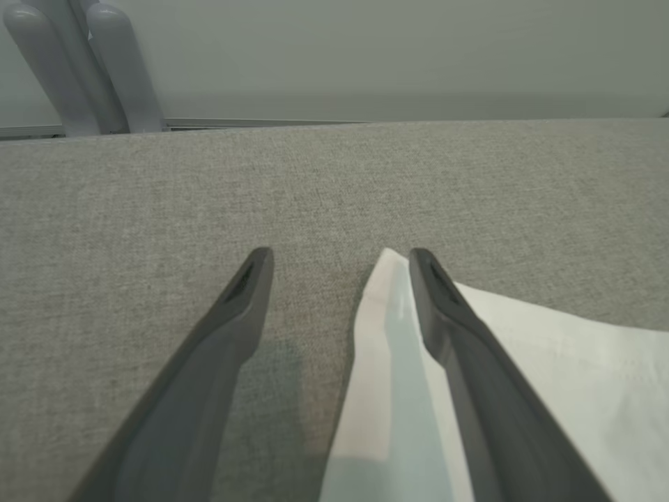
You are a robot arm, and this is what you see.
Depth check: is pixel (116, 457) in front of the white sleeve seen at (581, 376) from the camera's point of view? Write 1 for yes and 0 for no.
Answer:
1
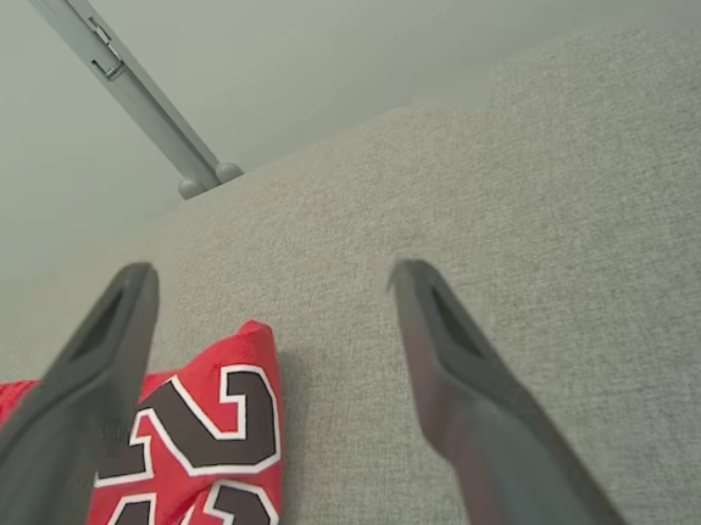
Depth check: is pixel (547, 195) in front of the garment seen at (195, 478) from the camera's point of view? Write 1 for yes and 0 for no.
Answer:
0
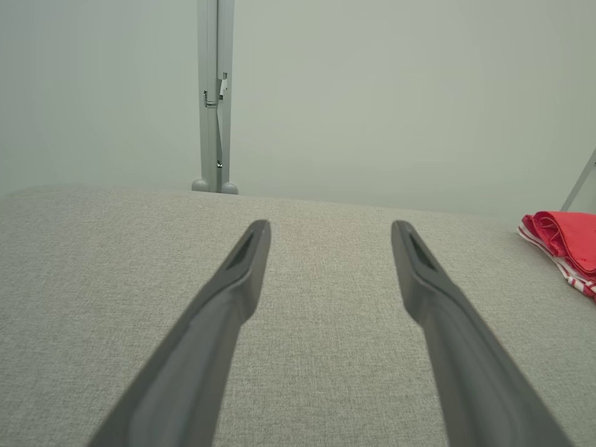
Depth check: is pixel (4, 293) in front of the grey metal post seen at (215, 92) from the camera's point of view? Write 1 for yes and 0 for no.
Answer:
1
